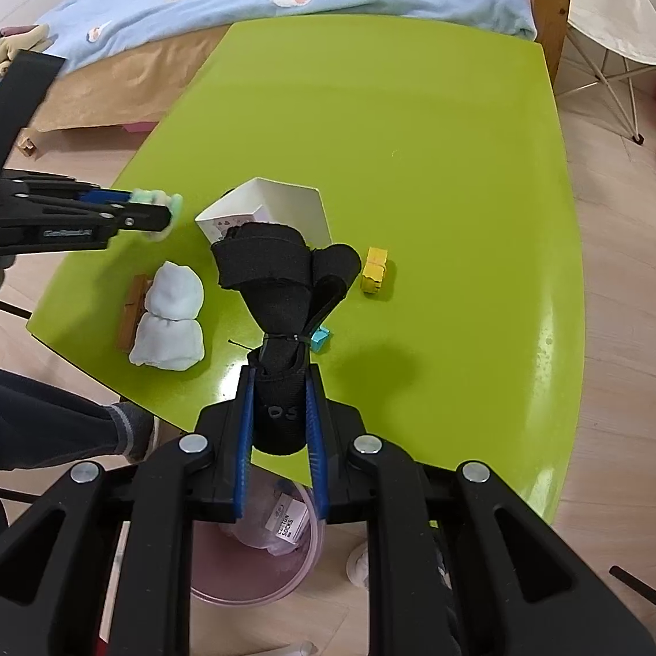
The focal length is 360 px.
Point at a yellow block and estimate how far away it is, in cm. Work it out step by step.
Pixel: (375, 269)
Opposite edges: (367, 294), (380, 248)
Size in the image = √((380 - 367)² + (294 - 248)²) = 48 px
Actual size ≈ 2.9 cm
Distance = focal length · actual size / size in the image = 360 · 2.9 / 48 = 21.8 cm
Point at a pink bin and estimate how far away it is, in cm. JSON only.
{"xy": [259, 568], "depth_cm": 39.4}
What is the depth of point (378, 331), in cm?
20.9
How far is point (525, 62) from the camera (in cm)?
30.0
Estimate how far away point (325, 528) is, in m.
0.470
